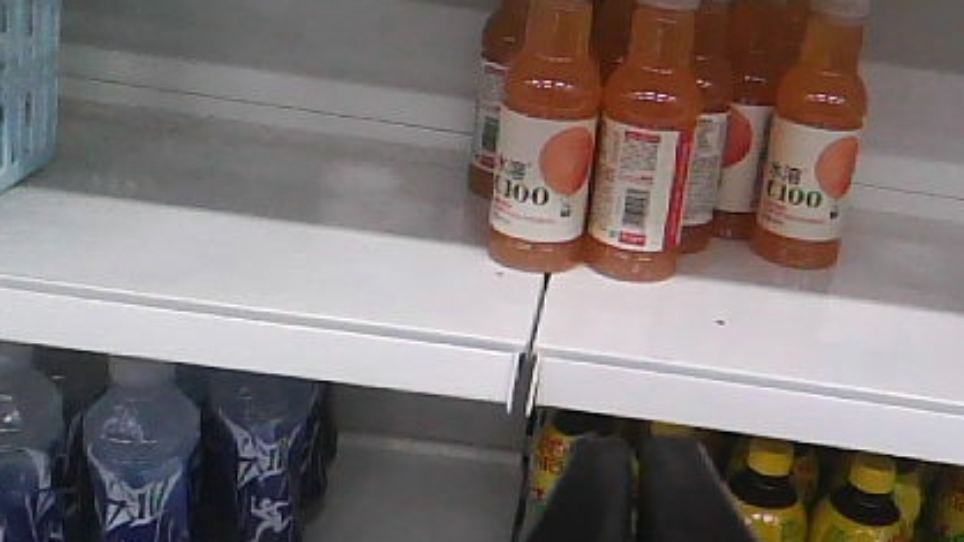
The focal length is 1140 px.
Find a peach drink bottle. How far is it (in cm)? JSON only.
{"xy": [554, 88], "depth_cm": 70.5}
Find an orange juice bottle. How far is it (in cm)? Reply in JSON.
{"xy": [819, 98], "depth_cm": 78.1}
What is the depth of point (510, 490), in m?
1.025
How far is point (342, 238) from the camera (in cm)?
75.3
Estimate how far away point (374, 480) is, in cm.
100.6
